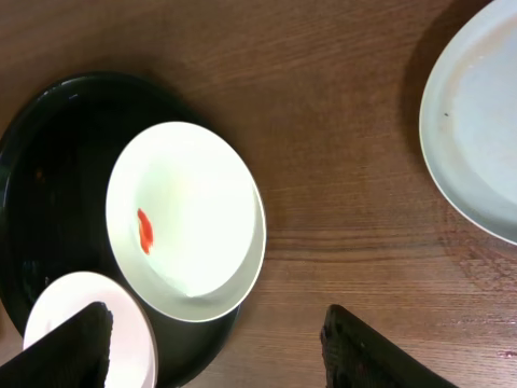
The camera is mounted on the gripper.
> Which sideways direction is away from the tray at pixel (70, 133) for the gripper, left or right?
Right.
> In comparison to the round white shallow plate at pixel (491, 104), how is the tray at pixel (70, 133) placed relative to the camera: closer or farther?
Farther.
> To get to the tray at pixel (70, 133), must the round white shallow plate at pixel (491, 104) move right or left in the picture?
Left.
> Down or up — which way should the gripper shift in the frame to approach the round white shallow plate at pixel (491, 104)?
Up.
